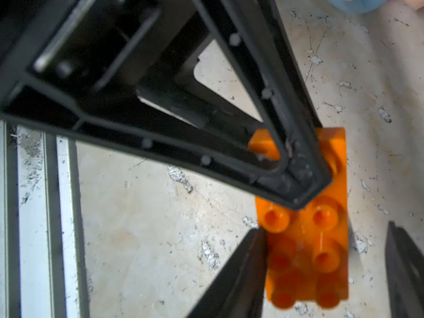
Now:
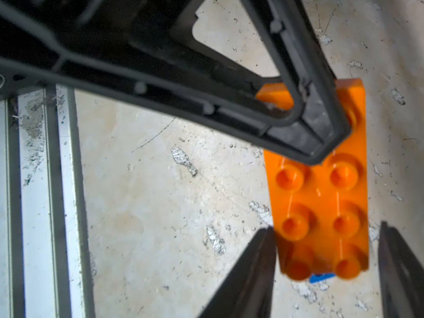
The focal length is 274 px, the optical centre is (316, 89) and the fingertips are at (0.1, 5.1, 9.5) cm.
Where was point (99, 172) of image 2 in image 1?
[97, 189]
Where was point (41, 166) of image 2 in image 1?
[39, 185]
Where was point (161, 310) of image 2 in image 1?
out of view
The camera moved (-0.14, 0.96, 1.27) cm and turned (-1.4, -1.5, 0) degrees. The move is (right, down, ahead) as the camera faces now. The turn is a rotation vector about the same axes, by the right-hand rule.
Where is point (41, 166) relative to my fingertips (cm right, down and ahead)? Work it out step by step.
In image 1: (39, 185)
Lens distortion: small
With the camera's turn undone = (39, 185) rotated by (1.4, 1.5, 0) degrees = (55, 175)
Parallax in x = 55 − 41 = 14 px
Pixels from centre = 55 − 316 = -261 px
Depth = (focal length × move right − pixels from centre × move ahead) ÷ parallax = (274 × (-0.14) − (-261) × 1.27) ÷ 14 = (-38.36 − (-331.47)) ÷ 14 = 293.11 ÷ 14 = 20.9 cm
Right of the camera ≈ -21.1 cm
Down from the camera ≈ 5.6 cm
From the fingertips = (right, down, depth) − fingertips = (-21.1, 5.6, 20.9) − (0.1, 5.1, 9.5) = (-21.2, 0.5, 11.4) cm
Between the fingers? no
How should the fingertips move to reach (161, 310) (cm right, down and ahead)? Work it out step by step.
In image 1: out of view, so can't triangulate
Depth ≈ 19.3 cm
Right of the camera ≈ -11.0 cm
Down from the camera ≈ 14.6 cm
From the fingertips = (right, down, depth) − fingertips = (-11.0, 14.6, 19.3) − (0.1, 5.1, 9.5) = (-11.1, 9.5, 9.8) cm
Between the fingers? no
